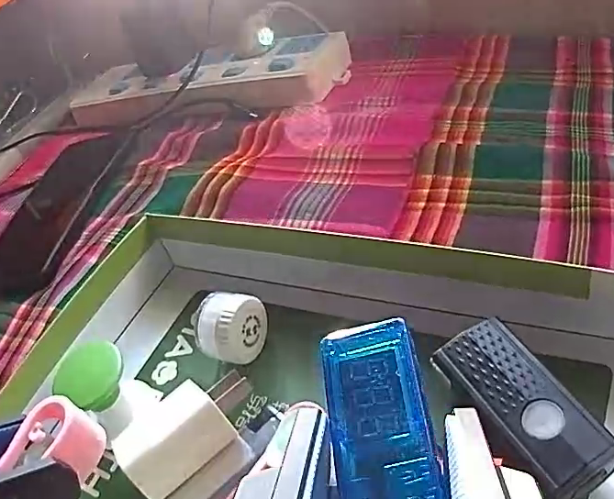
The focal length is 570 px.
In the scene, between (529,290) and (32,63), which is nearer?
(529,290)

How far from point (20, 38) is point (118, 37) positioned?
0.119 m

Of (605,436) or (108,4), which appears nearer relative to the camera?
(605,436)

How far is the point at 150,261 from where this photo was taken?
0.275 m

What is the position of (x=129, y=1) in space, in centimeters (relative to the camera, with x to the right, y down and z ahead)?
(-19.2, -26.1, 53.6)

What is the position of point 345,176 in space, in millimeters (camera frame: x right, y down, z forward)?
(21, -41, 312)

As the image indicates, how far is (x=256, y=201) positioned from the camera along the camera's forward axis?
30.9cm

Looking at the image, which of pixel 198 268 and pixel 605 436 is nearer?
pixel 605 436

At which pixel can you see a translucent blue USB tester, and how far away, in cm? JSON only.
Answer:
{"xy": [385, 430], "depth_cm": 11.8}

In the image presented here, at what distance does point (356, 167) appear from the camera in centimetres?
31.4

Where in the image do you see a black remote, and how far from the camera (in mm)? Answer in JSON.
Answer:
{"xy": [523, 407], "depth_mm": 153}

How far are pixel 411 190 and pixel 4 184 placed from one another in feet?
1.253

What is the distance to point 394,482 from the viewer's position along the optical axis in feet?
0.366

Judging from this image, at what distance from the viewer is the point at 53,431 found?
6.12 inches

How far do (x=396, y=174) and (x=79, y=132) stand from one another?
1.091 ft

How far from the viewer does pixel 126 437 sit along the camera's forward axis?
0.186 metres

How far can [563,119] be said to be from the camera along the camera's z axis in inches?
11.80

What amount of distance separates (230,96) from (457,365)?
0.981 ft

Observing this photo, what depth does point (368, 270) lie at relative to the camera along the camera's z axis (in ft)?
0.716
